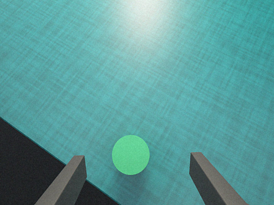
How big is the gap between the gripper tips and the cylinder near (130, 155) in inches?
0.9

